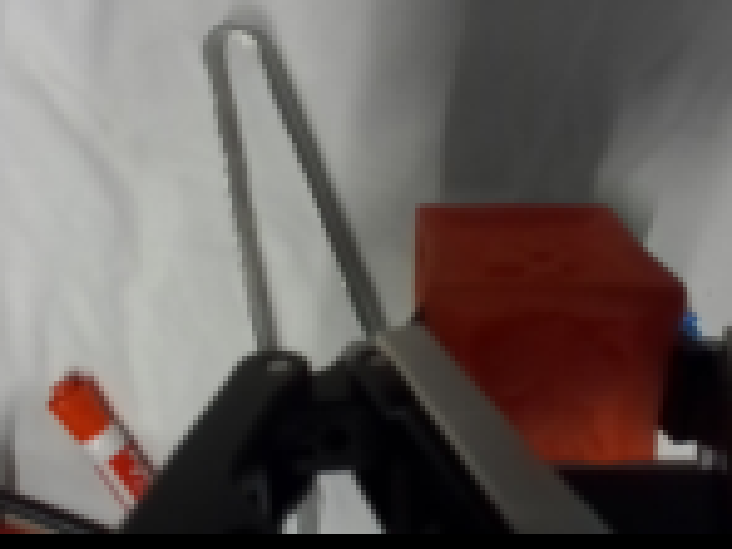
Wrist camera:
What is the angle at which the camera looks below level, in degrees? 67
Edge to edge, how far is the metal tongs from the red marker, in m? 0.080
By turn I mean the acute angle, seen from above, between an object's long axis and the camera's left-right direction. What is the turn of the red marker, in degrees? 62
